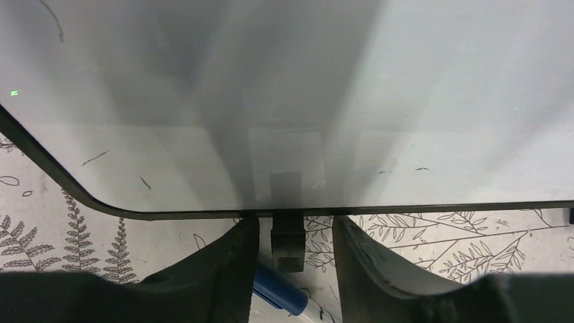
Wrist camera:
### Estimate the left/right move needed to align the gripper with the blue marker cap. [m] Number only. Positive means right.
-0.010

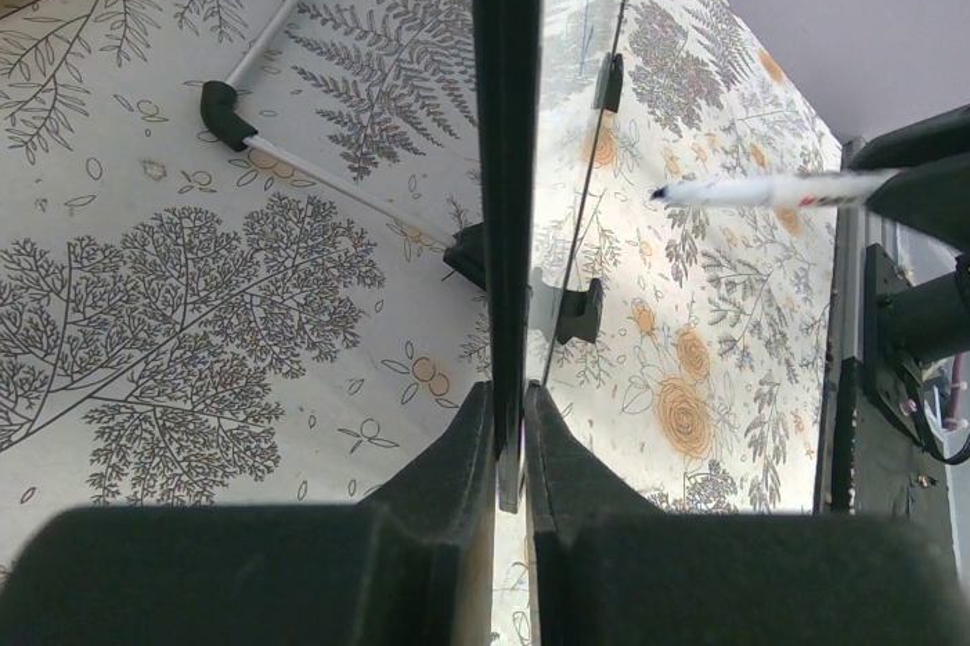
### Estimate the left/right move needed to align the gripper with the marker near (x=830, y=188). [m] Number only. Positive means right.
0.088

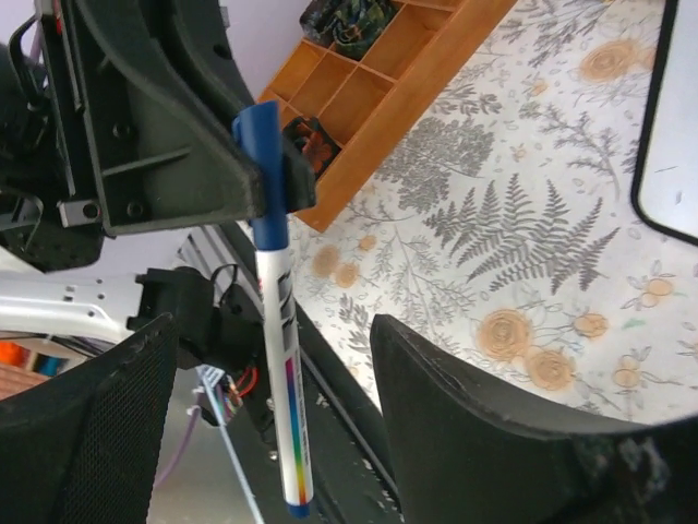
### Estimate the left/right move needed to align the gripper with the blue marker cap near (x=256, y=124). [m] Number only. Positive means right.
-0.005

